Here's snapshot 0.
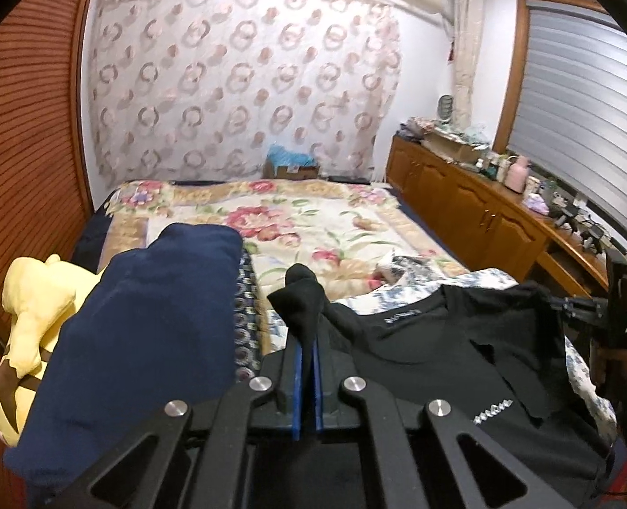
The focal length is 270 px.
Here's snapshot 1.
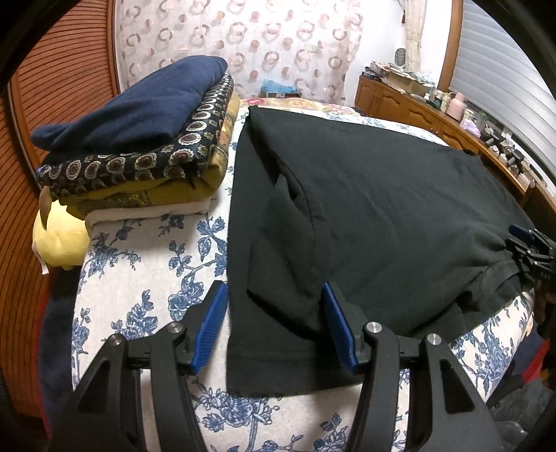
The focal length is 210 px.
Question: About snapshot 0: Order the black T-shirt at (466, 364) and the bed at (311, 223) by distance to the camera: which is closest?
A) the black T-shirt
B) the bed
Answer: A)

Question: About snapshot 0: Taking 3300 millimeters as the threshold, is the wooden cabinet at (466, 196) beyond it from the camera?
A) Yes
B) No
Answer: B)

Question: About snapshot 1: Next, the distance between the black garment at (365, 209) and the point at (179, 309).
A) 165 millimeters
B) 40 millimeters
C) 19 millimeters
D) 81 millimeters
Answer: A)

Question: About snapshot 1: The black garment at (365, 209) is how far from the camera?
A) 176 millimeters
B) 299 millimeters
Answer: A)

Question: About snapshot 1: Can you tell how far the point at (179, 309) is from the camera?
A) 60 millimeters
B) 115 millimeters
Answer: B)

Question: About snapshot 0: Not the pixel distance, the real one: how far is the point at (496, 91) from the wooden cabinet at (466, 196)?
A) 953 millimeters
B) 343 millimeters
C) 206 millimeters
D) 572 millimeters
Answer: A)

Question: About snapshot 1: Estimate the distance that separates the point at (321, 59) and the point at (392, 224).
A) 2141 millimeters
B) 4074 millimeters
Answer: A)

